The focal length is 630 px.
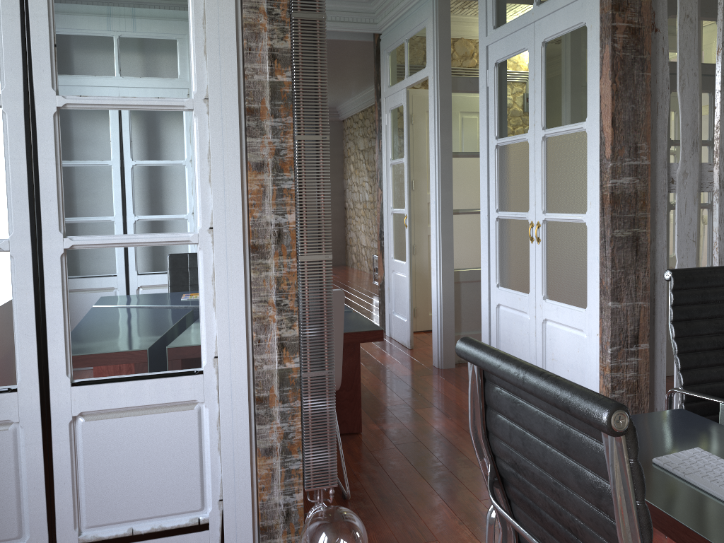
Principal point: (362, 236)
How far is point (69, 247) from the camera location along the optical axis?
75.8 inches

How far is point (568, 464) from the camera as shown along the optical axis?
0.91 m

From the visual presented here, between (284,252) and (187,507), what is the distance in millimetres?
904

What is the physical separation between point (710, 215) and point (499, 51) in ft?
6.69

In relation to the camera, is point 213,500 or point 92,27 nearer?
point 92,27

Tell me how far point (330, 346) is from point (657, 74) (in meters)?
1.62

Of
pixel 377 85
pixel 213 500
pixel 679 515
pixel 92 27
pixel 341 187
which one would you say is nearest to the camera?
pixel 679 515

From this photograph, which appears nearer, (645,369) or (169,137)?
(169,137)

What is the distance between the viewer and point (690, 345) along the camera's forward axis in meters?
2.04

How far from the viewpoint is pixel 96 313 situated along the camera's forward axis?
6.47 ft

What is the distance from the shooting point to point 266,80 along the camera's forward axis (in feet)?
6.70

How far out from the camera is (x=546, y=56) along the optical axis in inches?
126

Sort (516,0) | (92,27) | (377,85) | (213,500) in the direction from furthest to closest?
(377,85) > (516,0) > (213,500) > (92,27)

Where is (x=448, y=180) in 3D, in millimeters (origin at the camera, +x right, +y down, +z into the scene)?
(636, -410, 4598)

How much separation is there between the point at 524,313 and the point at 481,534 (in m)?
1.41

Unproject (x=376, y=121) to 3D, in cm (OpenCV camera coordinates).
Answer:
(14, -109, 598)

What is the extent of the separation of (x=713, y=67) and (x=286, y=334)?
3796 mm

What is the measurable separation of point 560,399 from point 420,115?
5178 mm

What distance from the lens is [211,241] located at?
2044 millimetres

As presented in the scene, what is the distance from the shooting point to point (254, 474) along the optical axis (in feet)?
6.97

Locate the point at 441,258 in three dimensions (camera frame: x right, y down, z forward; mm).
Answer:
(587, 162, 4616)

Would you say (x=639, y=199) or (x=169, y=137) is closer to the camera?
(x=169, y=137)

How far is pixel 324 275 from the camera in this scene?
2.11 metres
